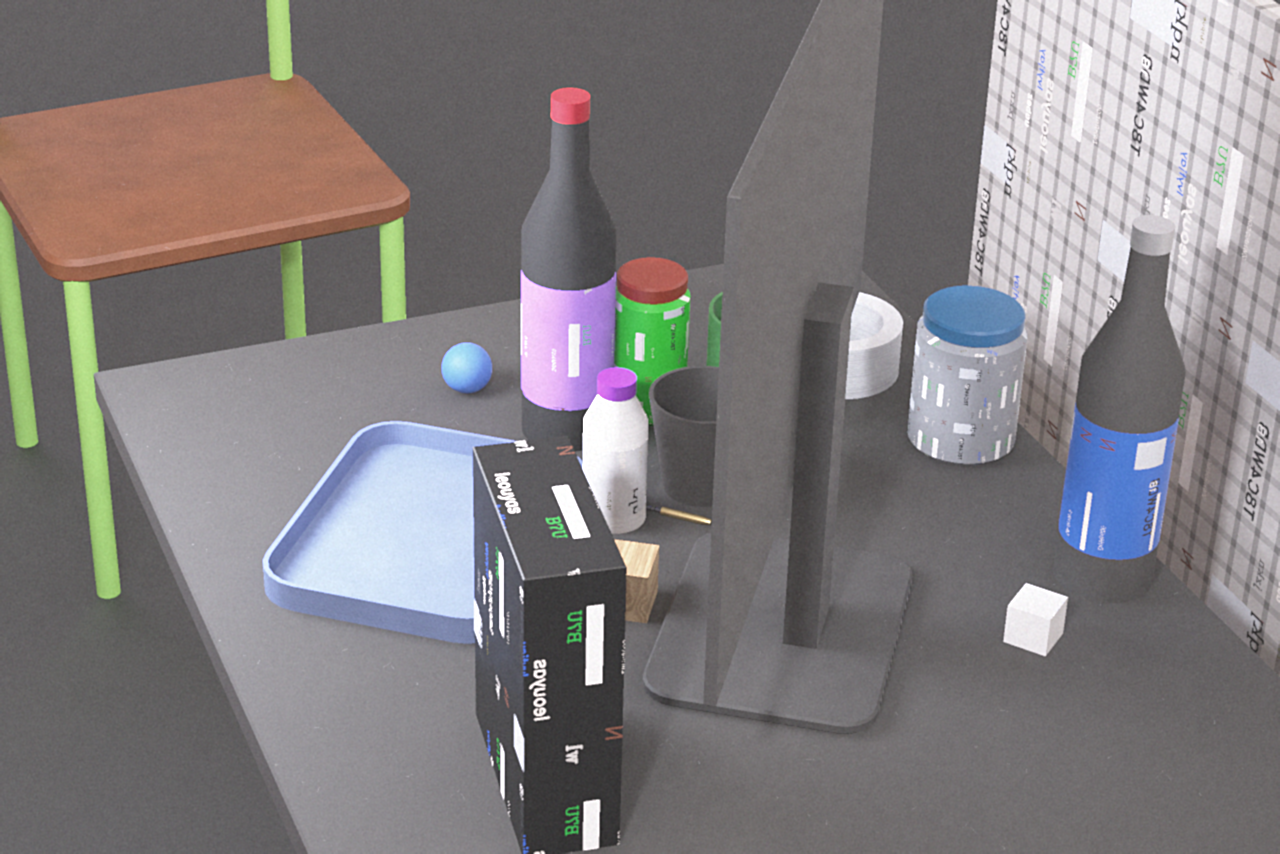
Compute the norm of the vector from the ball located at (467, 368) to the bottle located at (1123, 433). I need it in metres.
0.58
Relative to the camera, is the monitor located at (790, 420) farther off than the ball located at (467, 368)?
no
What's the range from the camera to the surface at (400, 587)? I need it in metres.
1.89
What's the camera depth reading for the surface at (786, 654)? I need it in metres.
1.81
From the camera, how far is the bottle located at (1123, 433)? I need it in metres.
1.82
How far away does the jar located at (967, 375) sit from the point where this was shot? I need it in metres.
2.01
